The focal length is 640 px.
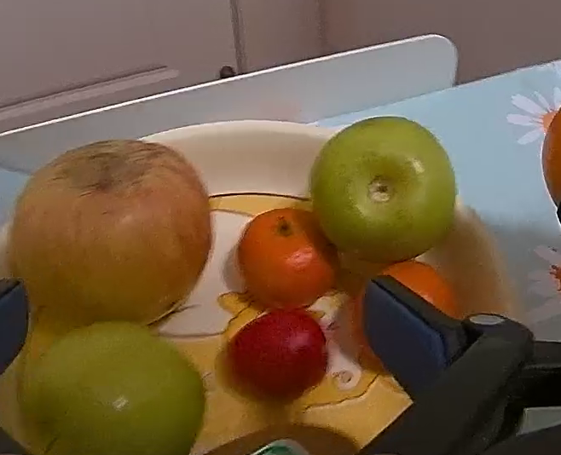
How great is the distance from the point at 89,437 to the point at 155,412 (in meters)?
0.020

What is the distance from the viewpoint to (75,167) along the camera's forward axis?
215mm

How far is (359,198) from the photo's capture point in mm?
212

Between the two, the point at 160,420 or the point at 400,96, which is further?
the point at 400,96

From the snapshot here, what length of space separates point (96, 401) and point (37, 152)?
149 millimetres

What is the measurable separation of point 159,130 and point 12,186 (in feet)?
0.240

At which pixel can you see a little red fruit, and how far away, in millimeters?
[279,351], 209 millimeters

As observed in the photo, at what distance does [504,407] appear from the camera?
0.089 metres

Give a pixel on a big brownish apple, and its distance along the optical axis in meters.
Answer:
[109, 227], 0.197 meters

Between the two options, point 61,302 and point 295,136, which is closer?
point 61,302

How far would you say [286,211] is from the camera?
242 millimetres

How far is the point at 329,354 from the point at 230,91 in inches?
5.26

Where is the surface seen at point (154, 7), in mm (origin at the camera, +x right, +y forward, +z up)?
(-242, 1174, 429)

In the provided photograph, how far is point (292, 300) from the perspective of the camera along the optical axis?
9.27 inches

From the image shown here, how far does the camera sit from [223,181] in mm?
283

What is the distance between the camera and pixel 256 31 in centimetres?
129.9

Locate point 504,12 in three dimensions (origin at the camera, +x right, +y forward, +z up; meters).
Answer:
(0.281, 0.715, 0.253)

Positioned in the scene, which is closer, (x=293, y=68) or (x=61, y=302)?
(x=61, y=302)

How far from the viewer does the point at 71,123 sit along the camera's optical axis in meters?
0.275

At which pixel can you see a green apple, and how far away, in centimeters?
(112, 389), 17.3 centimeters
